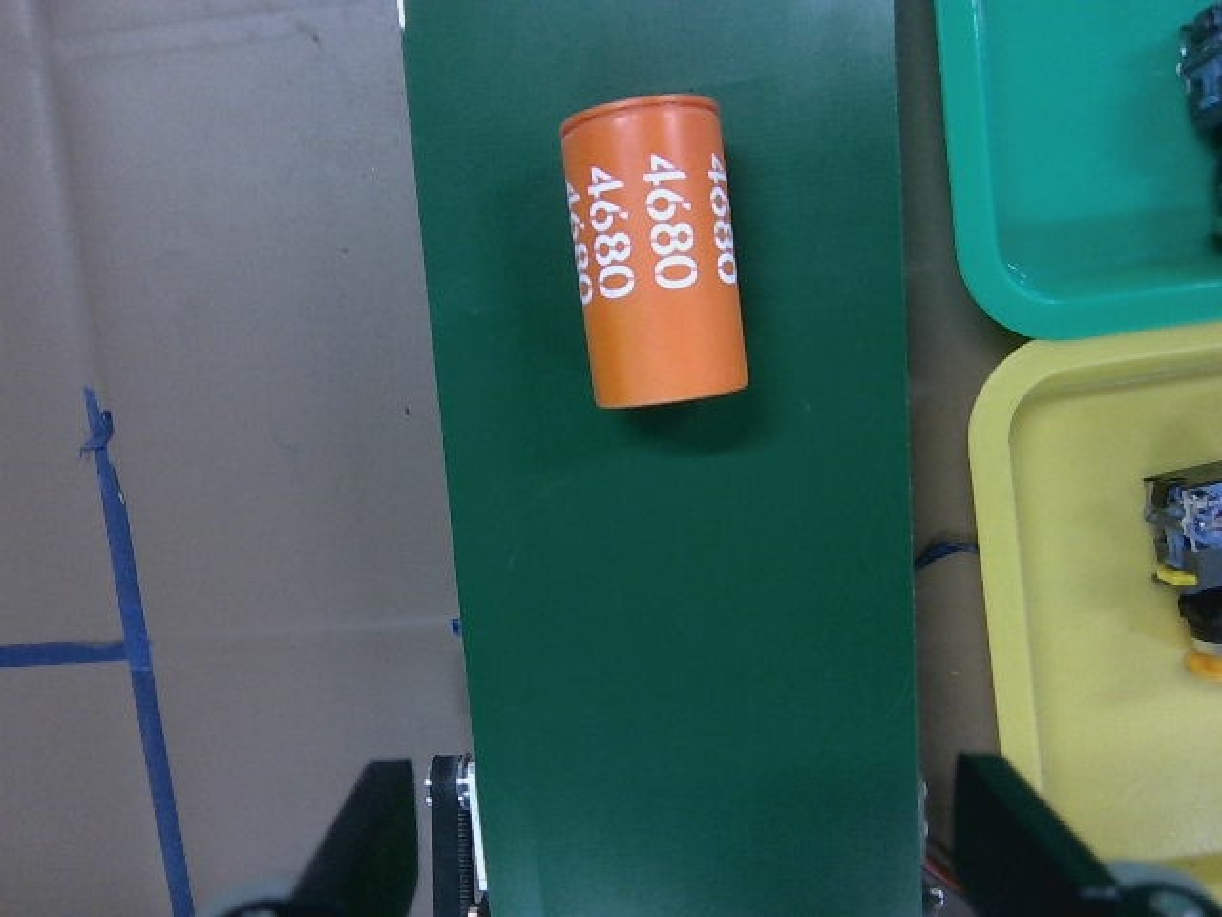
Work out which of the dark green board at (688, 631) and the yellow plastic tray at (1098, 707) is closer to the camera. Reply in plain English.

For the dark green board at (688, 631) versus the yellow plastic tray at (1098, 707), closer to the camera is the dark green board.

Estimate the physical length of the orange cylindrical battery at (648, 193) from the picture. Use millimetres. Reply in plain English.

Judging from the image, the orange cylindrical battery at (648, 193) is about 78 mm long.

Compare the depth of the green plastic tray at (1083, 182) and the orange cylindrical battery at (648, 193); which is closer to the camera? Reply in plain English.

The nearer to the camera, of the green plastic tray at (1083, 182) and the orange cylindrical battery at (648, 193), is the orange cylindrical battery.

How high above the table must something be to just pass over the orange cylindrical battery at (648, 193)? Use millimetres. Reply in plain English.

Measured up from the table, the highest point of the orange cylindrical battery at (648, 193) is at 113 mm.

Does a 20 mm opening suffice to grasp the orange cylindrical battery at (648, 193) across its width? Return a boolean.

False

